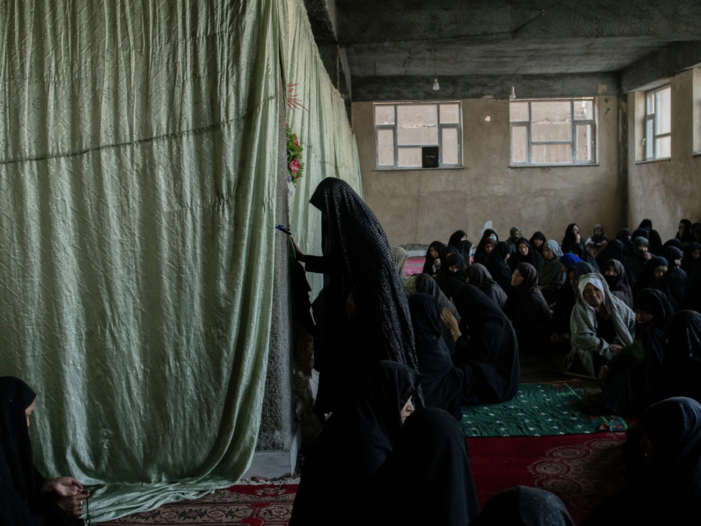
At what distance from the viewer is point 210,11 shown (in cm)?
319

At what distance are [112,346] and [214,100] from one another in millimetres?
1159

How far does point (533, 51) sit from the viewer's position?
39.0 feet

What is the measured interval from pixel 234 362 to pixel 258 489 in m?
0.57

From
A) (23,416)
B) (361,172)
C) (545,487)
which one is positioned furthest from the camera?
(361,172)

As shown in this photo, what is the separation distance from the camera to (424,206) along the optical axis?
48.1 ft

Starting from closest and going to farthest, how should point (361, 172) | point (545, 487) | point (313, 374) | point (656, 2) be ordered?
1. point (545, 487)
2. point (313, 374)
3. point (656, 2)
4. point (361, 172)

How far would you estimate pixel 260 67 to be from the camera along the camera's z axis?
315cm

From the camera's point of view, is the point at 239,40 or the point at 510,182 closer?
the point at 239,40

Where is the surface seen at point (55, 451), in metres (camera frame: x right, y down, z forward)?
(-1.29, 0.83, 3.29)

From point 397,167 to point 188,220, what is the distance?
38.1ft

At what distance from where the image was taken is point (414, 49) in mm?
11756

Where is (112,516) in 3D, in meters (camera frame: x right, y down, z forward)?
(-0.96, 1.02, 3.00)

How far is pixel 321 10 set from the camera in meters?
7.25

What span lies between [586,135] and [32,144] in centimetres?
1294

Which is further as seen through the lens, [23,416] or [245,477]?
[245,477]

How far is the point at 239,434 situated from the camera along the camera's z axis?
10.8 feet

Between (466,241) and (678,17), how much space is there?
3.84m

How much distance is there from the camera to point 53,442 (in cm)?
329

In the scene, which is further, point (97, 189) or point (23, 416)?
point (97, 189)

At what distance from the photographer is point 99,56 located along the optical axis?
126 inches

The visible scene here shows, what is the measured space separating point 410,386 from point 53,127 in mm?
1941

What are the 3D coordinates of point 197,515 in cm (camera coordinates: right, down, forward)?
(-62, 103, 299)
